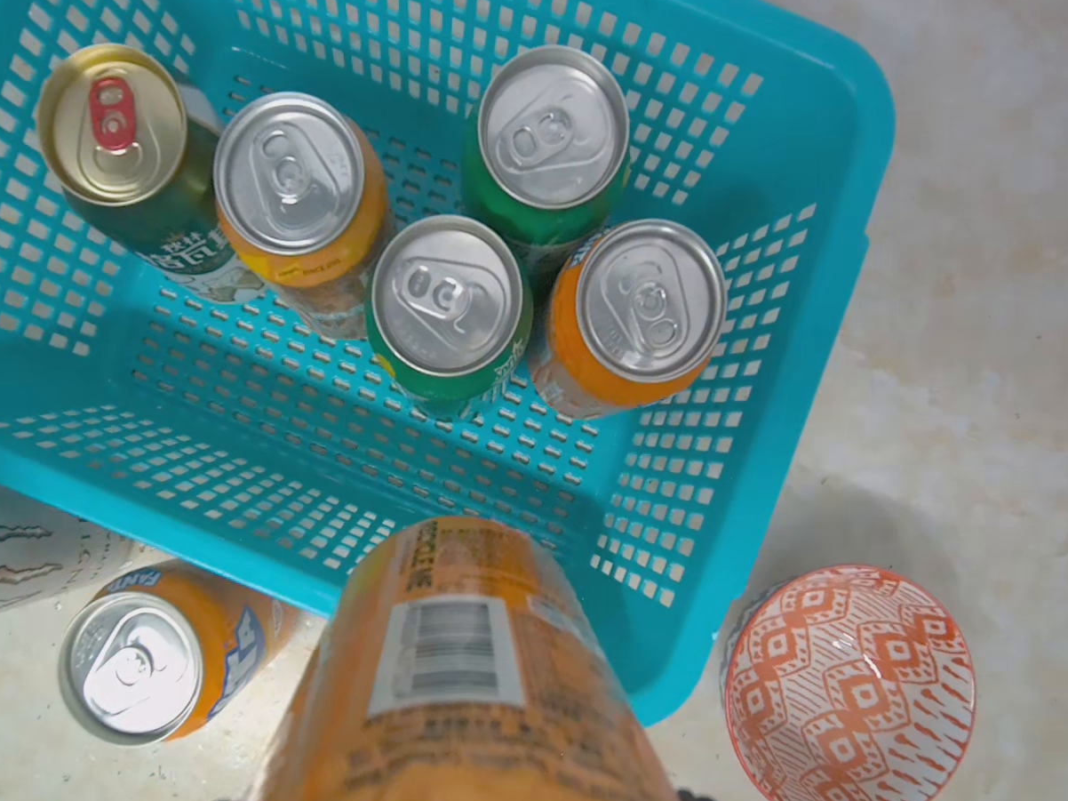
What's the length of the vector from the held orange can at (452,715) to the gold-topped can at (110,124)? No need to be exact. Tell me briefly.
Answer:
Straight line: 0.23 m.
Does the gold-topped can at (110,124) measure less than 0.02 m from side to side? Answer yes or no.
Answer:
no
